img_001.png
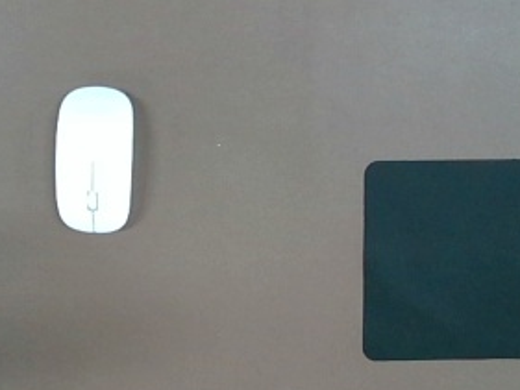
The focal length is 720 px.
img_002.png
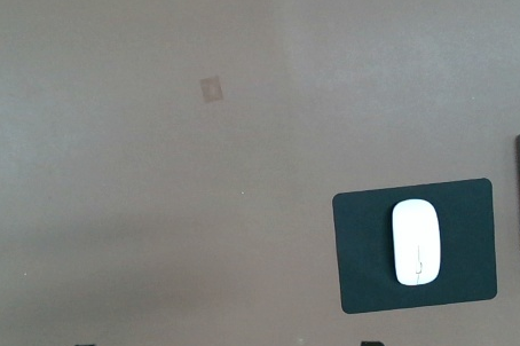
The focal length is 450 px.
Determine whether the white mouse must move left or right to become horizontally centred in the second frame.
Left

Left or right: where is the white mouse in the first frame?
Left

